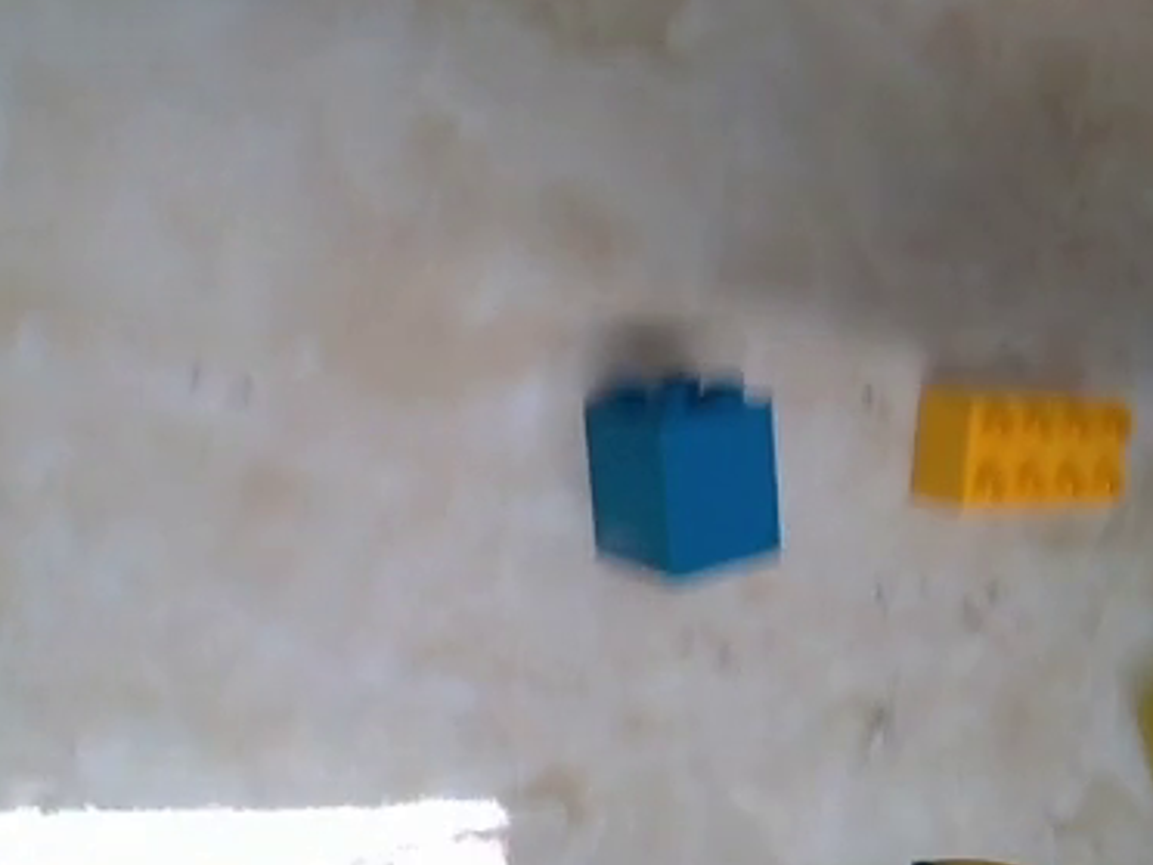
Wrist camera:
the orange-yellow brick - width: 3.3 cm.
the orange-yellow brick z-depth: 33.4 cm.
